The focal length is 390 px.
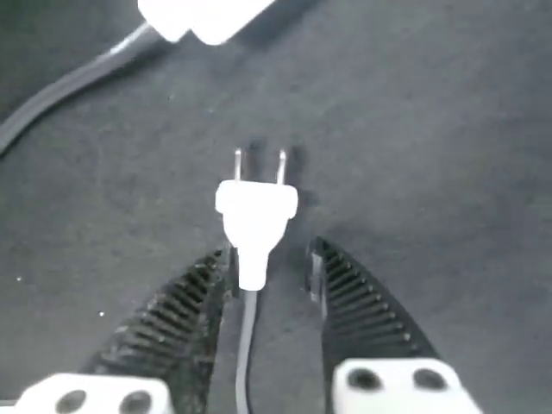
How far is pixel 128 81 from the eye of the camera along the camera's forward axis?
11.3 cm

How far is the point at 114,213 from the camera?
0.134m

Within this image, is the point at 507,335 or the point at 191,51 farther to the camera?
the point at 507,335

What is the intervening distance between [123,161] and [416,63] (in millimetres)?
92

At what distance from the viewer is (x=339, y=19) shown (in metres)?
0.103

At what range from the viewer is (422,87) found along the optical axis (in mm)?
110

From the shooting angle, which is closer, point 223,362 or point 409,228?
point 409,228

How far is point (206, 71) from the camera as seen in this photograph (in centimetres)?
11.1

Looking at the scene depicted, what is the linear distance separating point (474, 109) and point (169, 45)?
0.088m

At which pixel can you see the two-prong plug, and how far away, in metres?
(256, 208), 0.121 metres

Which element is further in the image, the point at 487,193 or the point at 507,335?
the point at 507,335

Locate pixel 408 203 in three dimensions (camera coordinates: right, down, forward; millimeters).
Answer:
(45, 1, 128)

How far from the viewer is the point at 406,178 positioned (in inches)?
4.87

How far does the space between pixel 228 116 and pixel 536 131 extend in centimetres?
9.0

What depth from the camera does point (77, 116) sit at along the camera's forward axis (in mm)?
119

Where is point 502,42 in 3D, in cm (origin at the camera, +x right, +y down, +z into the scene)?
(6.1, -4.2, 10.4)

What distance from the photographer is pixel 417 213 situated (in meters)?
0.129
